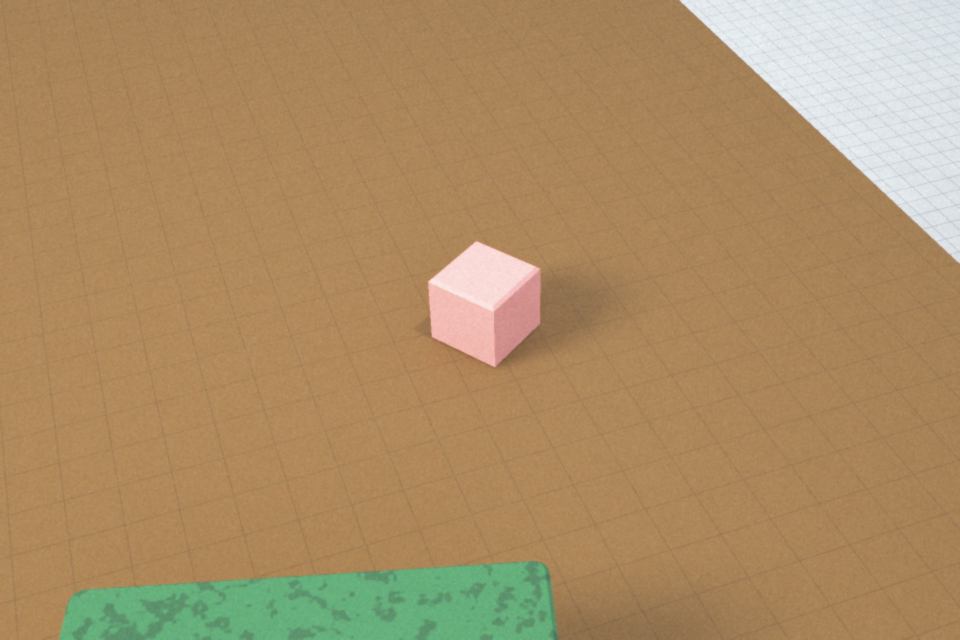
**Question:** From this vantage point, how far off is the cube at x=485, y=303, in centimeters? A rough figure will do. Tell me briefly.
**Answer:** Around 35 cm.

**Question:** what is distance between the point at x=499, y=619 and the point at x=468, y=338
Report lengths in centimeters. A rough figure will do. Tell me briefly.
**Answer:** Just about 12 cm.

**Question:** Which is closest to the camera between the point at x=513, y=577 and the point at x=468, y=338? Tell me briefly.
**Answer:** That would be the point at x=513, y=577.

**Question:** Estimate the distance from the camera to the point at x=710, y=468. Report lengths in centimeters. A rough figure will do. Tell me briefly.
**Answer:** Approximately 33 cm.

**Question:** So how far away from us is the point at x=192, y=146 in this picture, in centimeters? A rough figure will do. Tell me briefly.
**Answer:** The point at x=192, y=146 sits about 46 cm away.

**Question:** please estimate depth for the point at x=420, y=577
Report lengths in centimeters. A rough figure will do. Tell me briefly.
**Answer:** It's about 27 cm away.

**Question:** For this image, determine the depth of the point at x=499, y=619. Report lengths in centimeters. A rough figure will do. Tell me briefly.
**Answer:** 26 cm or so.

